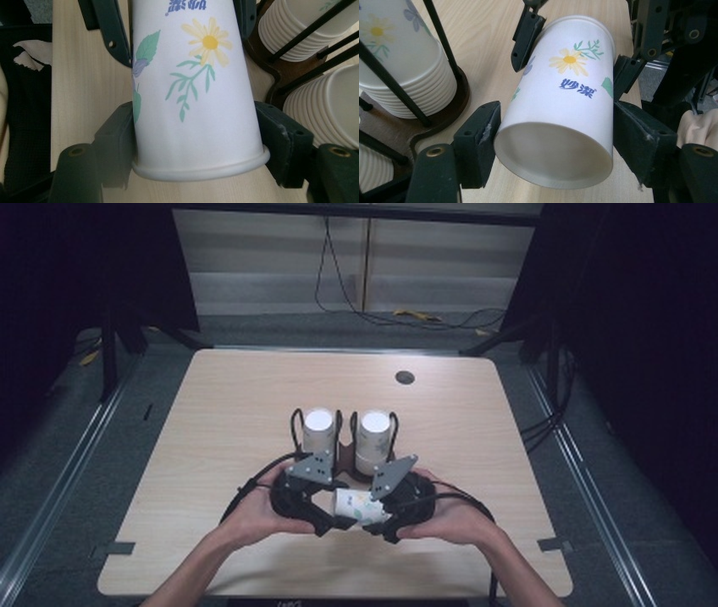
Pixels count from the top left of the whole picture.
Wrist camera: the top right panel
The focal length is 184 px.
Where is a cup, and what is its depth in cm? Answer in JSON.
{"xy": [558, 110], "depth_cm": 7.3}
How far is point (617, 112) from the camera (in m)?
0.083
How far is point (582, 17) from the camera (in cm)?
11.5
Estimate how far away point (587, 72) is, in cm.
8.7
